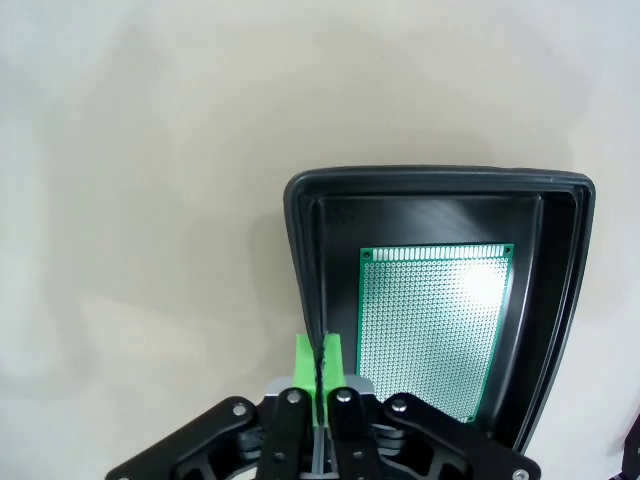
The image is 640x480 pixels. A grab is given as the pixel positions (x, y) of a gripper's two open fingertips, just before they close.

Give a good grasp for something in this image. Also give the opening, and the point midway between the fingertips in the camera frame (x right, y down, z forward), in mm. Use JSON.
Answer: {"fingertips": [[521, 142], [528, 207]], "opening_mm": 31, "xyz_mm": [95, -32, 146]}

